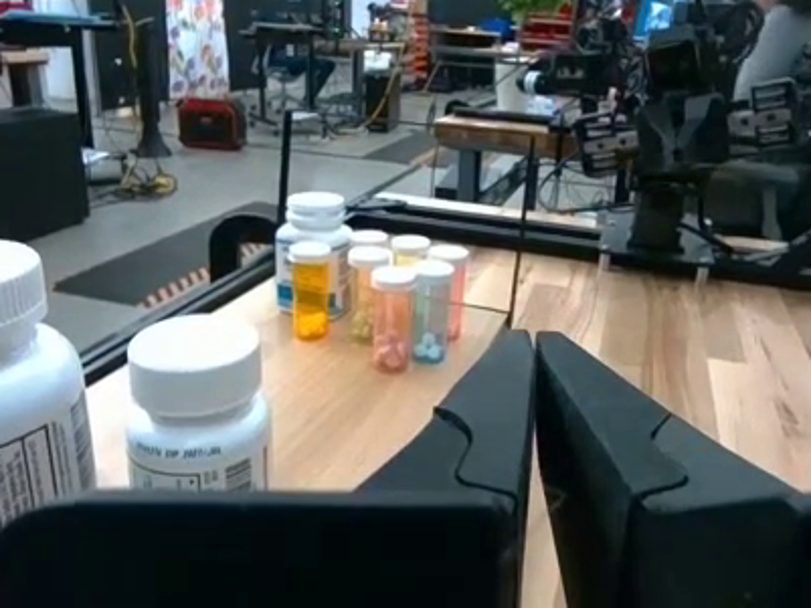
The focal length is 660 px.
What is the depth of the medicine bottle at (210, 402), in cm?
23.2
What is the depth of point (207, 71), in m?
4.893
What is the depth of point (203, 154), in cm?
490.9
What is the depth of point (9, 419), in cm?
19.7
